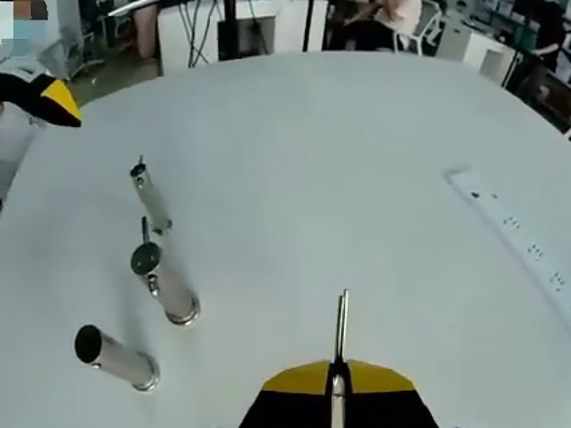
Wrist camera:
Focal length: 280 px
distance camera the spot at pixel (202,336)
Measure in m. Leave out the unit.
0.17
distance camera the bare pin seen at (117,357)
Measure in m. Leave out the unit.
0.11
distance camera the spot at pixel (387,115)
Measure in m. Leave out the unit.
0.37
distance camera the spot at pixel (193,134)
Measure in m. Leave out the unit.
0.33
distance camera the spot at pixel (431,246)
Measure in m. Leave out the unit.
0.22
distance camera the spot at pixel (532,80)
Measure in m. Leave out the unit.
2.40
